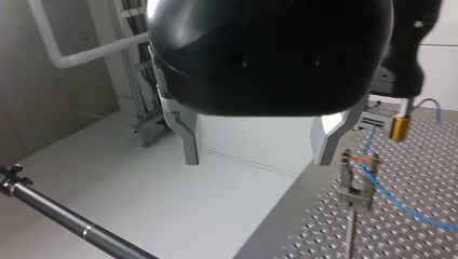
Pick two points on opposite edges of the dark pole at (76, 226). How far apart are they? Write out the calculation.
Real size ~ 2.8 cm
Edge pixels: (73, 232), (81, 217)
Apparent size = sqrt((81 - 73)**2 + (232 - 217)**2) = 17 px
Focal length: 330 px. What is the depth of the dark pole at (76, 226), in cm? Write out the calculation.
Depth = focal length * real size / apparent size = 330 * 2.8 / 17 = 54.4 cm
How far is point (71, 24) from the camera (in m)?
2.264
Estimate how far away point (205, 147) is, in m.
1.979
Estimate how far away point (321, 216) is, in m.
0.479
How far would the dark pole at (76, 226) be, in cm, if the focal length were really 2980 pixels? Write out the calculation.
Depth = focal length * real size / apparent size = 2980 * 2.8 / 17 = 490.8 cm
